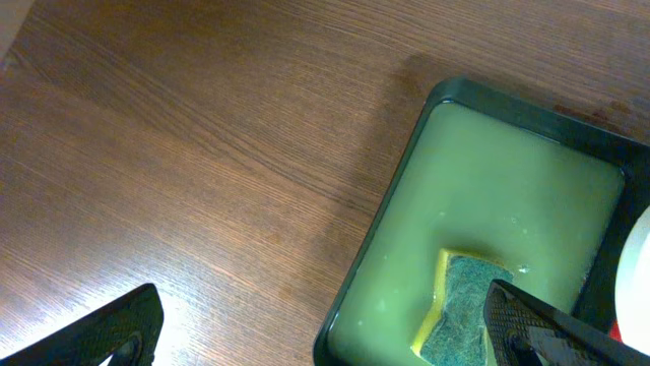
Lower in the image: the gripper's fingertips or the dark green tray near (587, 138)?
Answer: In the image, the gripper's fingertips appear lower than the dark green tray near (587, 138).
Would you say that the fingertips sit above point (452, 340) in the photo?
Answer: Yes.
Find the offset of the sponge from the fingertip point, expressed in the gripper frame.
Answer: 0.102 m to the right, 0.151 m down and 0.111 m forward, gripper frame.
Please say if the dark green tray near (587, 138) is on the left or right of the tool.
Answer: right
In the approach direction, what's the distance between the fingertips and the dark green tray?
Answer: It's 0.188 m.
